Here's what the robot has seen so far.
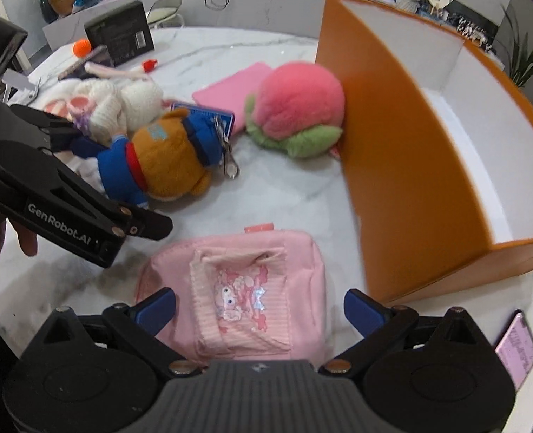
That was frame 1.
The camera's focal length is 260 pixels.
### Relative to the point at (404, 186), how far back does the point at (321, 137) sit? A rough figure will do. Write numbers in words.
seven centimetres

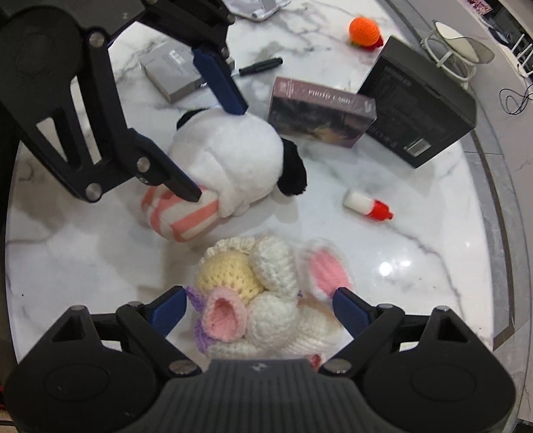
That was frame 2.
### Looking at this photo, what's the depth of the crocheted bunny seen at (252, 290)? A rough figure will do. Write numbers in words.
fourteen centimetres

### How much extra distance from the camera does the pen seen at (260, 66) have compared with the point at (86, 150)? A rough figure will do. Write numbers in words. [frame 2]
seventeen centimetres

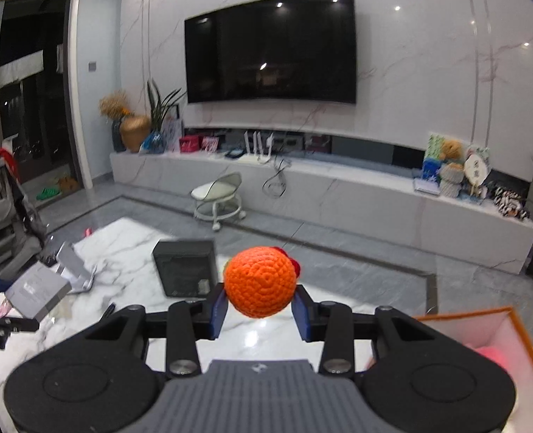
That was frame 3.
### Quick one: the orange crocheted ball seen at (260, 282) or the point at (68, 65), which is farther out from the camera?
the point at (68, 65)

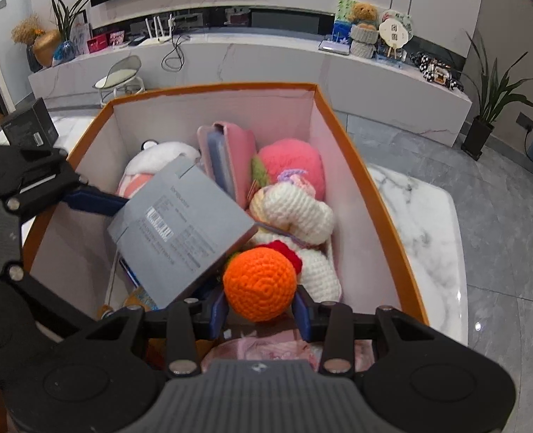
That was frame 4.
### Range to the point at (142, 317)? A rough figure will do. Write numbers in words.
eight centimetres

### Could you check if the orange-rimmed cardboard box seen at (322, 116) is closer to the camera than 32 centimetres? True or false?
true

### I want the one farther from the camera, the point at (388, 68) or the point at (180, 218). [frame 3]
the point at (180, 218)

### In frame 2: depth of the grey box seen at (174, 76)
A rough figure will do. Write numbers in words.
twenty-two centimetres

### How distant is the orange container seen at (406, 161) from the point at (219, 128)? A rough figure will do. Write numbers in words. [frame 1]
thirteen centimetres

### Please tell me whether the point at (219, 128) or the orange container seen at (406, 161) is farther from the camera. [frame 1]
the point at (219, 128)

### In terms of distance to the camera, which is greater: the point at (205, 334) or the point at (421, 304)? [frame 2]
the point at (421, 304)

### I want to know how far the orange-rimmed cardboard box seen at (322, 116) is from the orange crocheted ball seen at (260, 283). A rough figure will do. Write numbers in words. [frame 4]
seventeen centimetres

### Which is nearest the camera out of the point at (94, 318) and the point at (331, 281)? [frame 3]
the point at (94, 318)

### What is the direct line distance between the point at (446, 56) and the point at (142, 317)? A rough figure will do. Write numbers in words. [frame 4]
one hundred sixty-nine centimetres

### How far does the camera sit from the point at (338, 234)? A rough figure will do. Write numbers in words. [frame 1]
twenty centimetres

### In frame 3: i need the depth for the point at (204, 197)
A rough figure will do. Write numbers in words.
one hundred forty-five centimetres

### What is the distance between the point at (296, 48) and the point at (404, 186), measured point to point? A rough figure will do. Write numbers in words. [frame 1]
thirty-three centimetres

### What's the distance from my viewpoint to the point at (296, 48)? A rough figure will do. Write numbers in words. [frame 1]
thirty-five centimetres

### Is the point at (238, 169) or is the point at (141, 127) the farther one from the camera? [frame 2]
the point at (141, 127)

